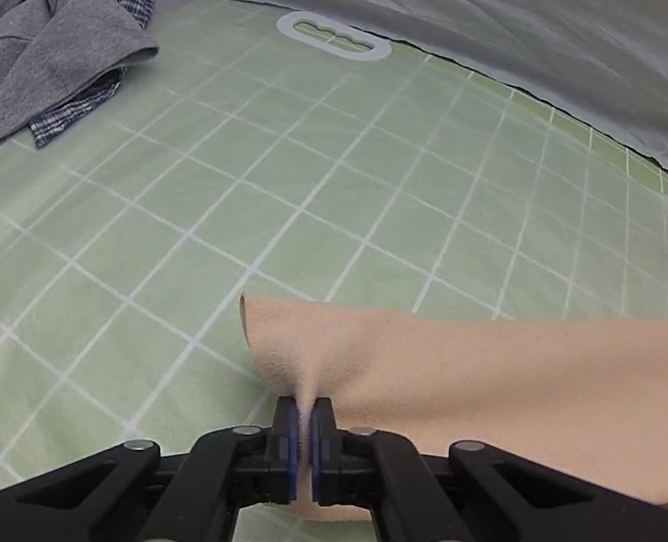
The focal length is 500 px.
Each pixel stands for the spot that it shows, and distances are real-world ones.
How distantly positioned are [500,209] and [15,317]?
0.903 ft

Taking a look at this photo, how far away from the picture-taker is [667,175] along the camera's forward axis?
14.65 inches

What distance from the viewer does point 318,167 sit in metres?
0.285

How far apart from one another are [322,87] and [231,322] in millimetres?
199

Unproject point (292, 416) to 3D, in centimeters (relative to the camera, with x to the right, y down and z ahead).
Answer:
(-1.1, 3.9, 12.8)

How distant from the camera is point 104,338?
0.659 ft

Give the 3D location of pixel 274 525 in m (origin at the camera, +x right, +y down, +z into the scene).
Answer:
(-0.021, 0.096, 0.168)

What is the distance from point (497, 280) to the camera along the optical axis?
0.258 m

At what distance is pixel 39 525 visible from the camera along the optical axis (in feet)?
0.188

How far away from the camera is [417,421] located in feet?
0.576

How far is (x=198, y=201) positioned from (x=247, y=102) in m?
0.096

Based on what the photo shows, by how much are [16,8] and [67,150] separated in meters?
0.145

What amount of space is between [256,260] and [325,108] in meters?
0.137

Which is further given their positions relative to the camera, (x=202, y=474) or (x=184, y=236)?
(x=184, y=236)

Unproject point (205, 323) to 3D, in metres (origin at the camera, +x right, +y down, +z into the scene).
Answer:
(-0.057, 0.023, 0.214)

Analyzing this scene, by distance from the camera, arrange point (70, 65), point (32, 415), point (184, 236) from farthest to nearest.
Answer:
point (70, 65) > point (184, 236) > point (32, 415)

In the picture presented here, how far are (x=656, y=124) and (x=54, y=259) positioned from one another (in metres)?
0.475

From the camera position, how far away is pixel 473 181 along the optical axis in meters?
0.303

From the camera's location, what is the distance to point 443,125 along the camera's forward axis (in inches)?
13.11

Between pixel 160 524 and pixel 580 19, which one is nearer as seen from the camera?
pixel 160 524

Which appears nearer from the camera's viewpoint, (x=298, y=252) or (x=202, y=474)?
(x=202, y=474)

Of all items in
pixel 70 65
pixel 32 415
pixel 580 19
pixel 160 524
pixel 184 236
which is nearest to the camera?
pixel 160 524

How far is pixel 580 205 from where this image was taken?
0.312 meters
